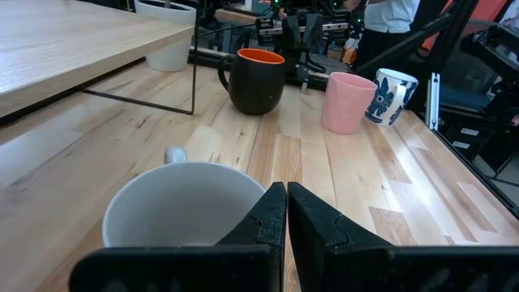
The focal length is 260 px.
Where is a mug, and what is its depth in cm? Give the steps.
Pixel: (255, 84)
Endpoints: (251, 49), (251, 114)
Size in the image = 114 − 49 = 65 px
True size ≈ 13.0 cm
Depth = focal length × true size / size in the image = 260 × 13.0 / 65 = 52.0 cm
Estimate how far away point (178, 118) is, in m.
0.48
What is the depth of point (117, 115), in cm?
44.9
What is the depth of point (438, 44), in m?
0.68
